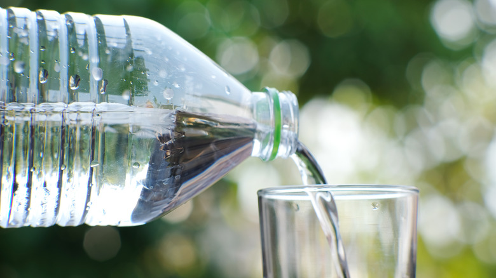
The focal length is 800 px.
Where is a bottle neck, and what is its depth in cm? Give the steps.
Pixel: (275, 124)
Edges: (275, 89), (275, 158)
Size in the image = 158 - 89 = 69 px
Actual size ≈ 3.0 cm
Depth = focal length × actual size / size in the image = 800 × 3.0 / 69 = 34.8 cm
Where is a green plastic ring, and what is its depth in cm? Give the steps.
Pixel: (276, 121)
Edges: (275, 89), (275, 158)
Size in the image = 158 - 89 = 69 px
Actual size ≈ 3.0 cm
Depth = focal length × actual size / size in the image = 800 × 3.0 / 69 = 34.8 cm
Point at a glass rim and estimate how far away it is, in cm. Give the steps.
Pixel: (336, 189)
Edges: (257, 191), (417, 189)
Size in the image = √((417 - 257)² + (191 - 189)²) = 160 px
Actual size ≈ 6.1 cm
Depth = focal length × actual size / size in the image = 800 × 6.1 / 160 = 30.5 cm
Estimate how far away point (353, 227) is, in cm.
30.0
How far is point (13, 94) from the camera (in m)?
0.34
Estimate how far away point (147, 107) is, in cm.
33.6
